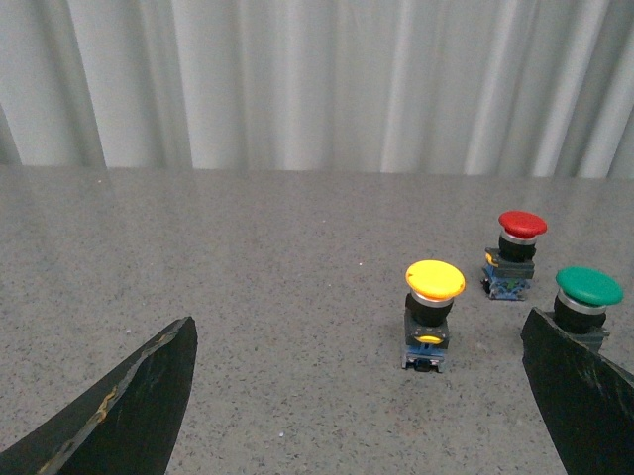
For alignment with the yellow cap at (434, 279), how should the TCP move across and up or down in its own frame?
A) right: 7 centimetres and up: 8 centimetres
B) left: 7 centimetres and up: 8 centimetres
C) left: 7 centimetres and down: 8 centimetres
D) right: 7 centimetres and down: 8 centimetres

D

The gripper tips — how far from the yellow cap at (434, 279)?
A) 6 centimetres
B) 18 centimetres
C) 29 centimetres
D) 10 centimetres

B

